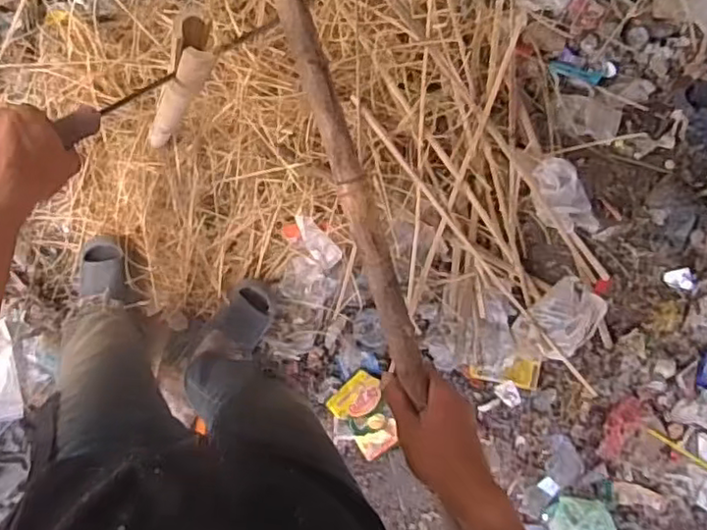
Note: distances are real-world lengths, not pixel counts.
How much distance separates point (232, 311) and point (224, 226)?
0.198m

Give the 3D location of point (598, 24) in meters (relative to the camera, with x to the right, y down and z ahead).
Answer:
(0.578, -0.584, 1.551)

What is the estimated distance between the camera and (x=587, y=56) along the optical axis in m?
1.564

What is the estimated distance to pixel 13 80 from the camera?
1.252 m

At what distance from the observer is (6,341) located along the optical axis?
1.315 meters

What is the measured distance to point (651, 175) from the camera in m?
1.575

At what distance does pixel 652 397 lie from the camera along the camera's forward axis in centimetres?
163.7

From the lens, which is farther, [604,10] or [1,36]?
[604,10]

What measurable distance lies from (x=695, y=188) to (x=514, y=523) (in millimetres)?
1320

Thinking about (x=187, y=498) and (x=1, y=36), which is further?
(x=1, y=36)

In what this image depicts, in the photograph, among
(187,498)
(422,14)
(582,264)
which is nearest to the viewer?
(187,498)

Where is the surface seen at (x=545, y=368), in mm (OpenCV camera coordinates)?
(433, 234, 1555)

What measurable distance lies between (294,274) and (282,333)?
14.0 centimetres

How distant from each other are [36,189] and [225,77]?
0.853 m

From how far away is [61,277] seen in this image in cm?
136.6

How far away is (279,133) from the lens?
1370 millimetres

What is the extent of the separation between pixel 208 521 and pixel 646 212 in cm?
138.0

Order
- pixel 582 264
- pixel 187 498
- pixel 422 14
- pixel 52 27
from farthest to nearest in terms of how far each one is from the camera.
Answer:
1. pixel 582 264
2. pixel 422 14
3. pixel 52 27
4. pixel 187 498

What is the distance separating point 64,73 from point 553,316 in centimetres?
122.4

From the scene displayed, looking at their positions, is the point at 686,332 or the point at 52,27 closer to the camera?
the point at 52,27

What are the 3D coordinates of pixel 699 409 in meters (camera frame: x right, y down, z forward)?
(0.811, 0.337, 1.652)

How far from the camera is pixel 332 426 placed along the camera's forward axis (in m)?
1.510

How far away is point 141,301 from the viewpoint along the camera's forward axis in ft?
4.485
